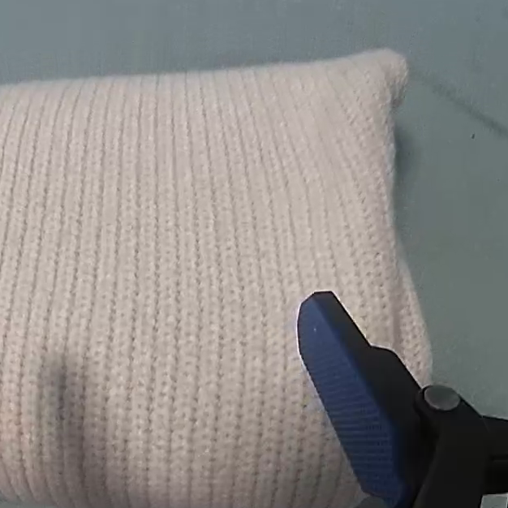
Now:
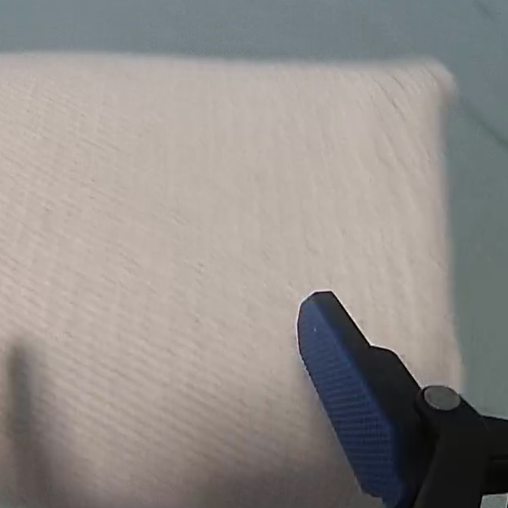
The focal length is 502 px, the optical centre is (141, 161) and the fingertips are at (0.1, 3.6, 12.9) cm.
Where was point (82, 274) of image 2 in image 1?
[50, 292]
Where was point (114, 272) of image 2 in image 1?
[77, 287]
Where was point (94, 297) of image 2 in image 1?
[62, 312]
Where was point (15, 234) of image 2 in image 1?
out of view
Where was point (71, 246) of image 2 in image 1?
[40, 266]
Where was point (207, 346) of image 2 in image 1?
[166, 352]
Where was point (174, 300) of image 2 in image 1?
[133, 310]
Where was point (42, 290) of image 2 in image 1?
[17, 309]
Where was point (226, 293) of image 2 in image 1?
[182, 300]
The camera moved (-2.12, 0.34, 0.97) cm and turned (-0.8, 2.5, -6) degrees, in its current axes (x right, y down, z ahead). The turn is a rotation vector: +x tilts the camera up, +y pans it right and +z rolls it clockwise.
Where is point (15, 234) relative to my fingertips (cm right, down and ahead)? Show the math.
Same point in image 1: out of view, so can't triangulate
Depth ≈ 16.1 cm
Right of the camera ≈ -4.2 cm
Down from the camera ≈ 2.4 cm
From the fingertips = (right, down, depth) - fingertips = (-4.2, 2.4, 16.1) - (0.1, 3.6, 12.9) = (-4.3, -1.2, 3.2) cm
Is that point where the fingertips would close? no
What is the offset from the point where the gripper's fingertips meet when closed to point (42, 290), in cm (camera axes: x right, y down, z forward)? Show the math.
Same point in image 1: (17, 309)
Lens distortion: small
With the camera's turn undone = (17, 309) rotated by (0.8, -2.5, 6) degrees = (-21, 288)
Parallax in x = -21 - 42 = -63 px
Pixels from centre = -21 - 141 = -162 px
Depth = (focal length · move right - pixels from centre · move ahead) / parallax = (502 · (-2.12) - (-162) · 0.97) / (-63) = (-1064.24 - (-157.14)) / (-63) = -907.1 / (-63) = 14.4 cm
Right of the camera = (x - centre x) · depth / focal length = (42 - 141) · 14.4 / 502 = -2.8 cm
Down from the camera = (y - centre y) · depth / focal length = (290 - 161) · 14.4 / 502 = 3.7 cm
From the fingertips = (right, down, depth) - fingertips = (-2.8, 3.7, 14.4) - (0.1, 3.6, 12.9) = (-2.9, 0.1, 1.5) cm
Is that point where the fingertips would close? maybe
